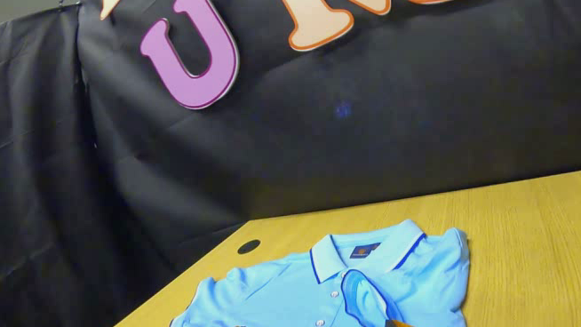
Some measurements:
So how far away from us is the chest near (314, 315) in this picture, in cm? In this image, the depth of the chest near (314, 315) is roughly 28.8 centimetres.
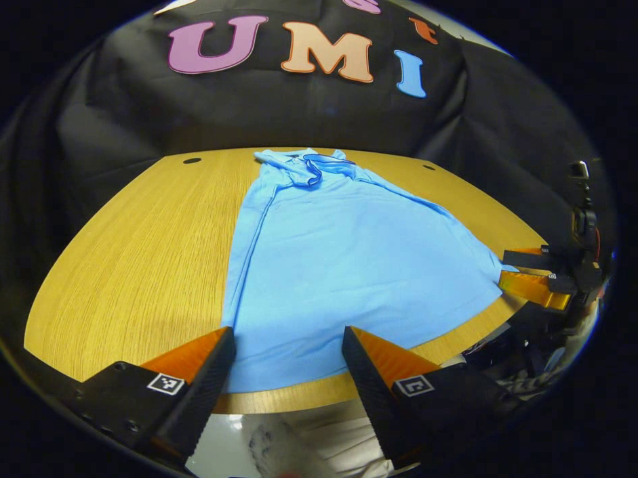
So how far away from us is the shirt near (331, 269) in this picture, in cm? In this image, the depth of the shirt near (331, 269) is roughly 21.6 centimetres.
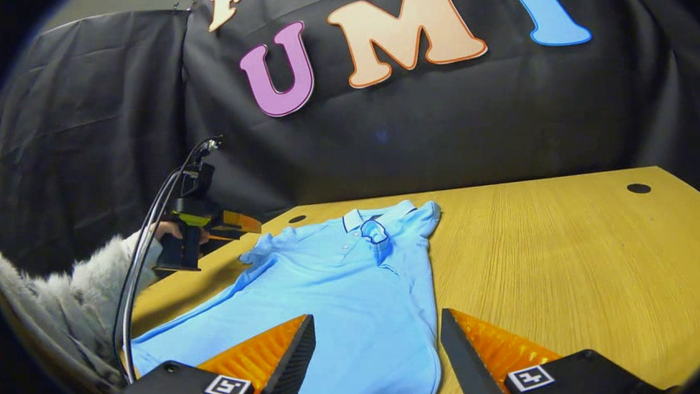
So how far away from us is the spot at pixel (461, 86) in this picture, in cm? In this image, the depth of the spot at pixel (461, 86) is roughly 52.0 centimetres.
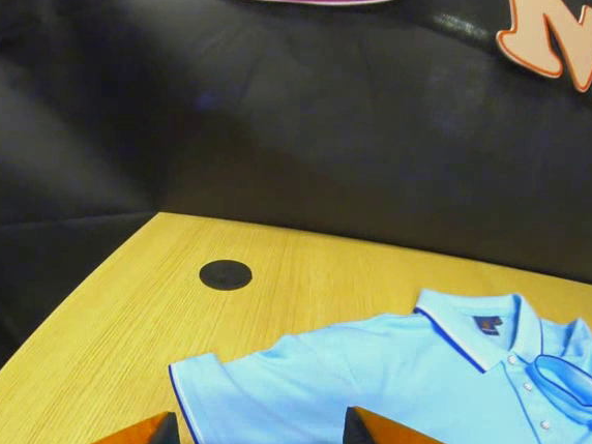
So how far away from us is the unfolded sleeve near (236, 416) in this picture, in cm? In this image, the depth of the unfolded sleeve near (236, 416) is roughly 16.4 centimetres.
